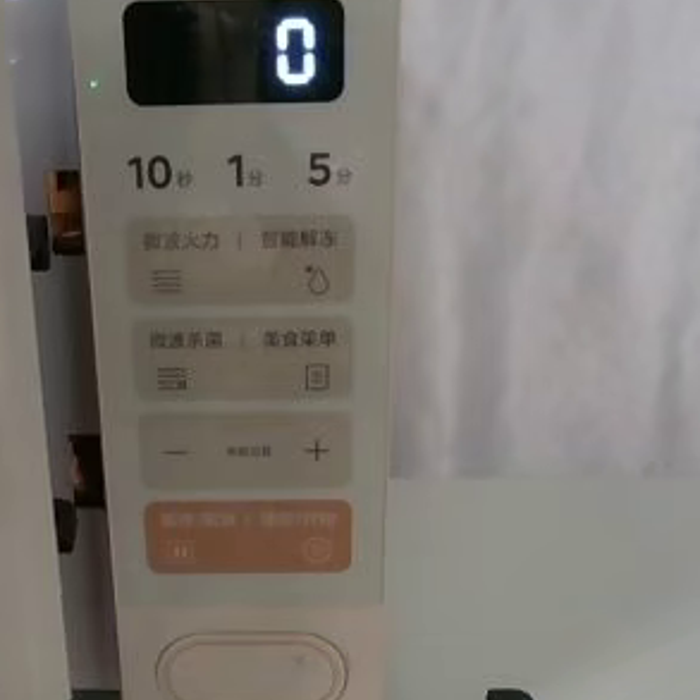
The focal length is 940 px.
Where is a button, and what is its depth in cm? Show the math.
Position in the image: (230, 672)
Endpoints: (158, 672), (345, 672)
Size in pixels = 345 - 158 = 187 px
True size ≈ 5.6 cm
Depth = focal length · true size / size in pixels = 940 · 5.6 / 187 = 28.1 cm
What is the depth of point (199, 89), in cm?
22.7
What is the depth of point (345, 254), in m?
0.240
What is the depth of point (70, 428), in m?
0.279
